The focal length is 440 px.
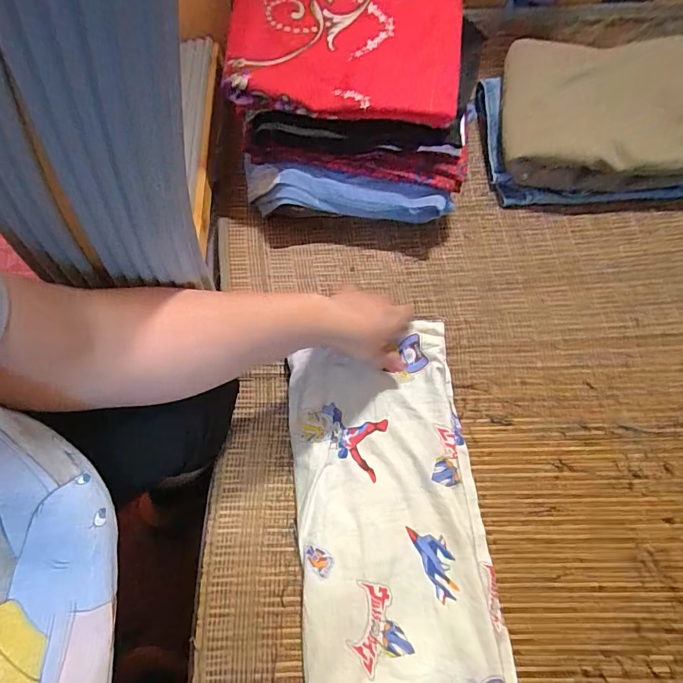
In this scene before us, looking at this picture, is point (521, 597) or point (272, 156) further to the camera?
point (272, 156)

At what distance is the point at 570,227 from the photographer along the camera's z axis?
2.062 feet

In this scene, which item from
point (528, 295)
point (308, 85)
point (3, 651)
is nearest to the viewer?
point (3, 651)

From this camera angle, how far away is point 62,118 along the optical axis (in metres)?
0.215

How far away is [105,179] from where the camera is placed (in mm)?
252

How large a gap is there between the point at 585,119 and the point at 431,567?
1.865 ft

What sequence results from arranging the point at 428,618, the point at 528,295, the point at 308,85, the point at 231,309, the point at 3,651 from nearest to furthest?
the point at 3,651, the point at 231,309, the point at 428,618, the point at 308,85, the point at 528,295

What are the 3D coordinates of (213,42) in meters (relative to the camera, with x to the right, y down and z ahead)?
(-0.177, -0.398, 0.609)

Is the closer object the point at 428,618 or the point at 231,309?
the point at 231,309

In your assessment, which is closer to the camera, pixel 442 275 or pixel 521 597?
pixel 521 597

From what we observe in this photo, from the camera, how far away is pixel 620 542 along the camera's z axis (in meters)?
0.477

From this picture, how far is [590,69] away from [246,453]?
62.7 cm

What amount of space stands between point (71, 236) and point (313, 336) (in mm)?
202

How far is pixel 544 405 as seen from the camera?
53.0 centimetres

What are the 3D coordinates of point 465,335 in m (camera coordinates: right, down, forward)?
(0.142, -0.004, 0.556)

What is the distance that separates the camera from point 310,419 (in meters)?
0.476

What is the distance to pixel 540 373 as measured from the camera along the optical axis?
21.44 inches

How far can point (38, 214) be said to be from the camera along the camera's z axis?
269 millimetres

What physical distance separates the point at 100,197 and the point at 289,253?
0.312 meters

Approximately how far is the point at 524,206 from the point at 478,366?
0.235 meters

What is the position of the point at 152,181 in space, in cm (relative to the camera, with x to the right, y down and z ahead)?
(-11.6, -9.5, 26.2)

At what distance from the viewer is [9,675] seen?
179 mm

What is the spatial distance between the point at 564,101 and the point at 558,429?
1.357 feet
